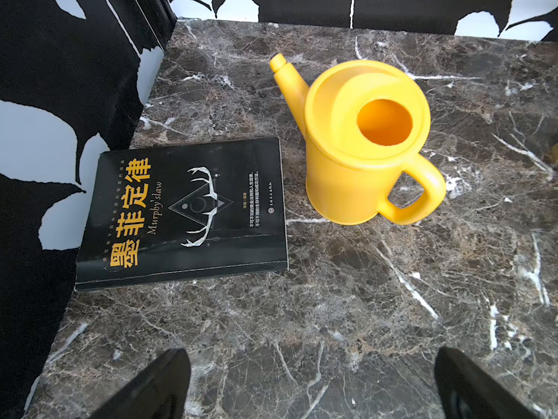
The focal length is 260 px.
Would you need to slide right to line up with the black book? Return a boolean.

false

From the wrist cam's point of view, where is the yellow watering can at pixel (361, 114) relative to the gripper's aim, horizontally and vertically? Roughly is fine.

39mm to the right; 62mm up

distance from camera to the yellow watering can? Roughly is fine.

198mm

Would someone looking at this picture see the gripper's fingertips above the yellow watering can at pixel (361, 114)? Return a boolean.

false

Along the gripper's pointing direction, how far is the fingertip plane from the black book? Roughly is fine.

179mm

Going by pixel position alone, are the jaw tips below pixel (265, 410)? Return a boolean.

false

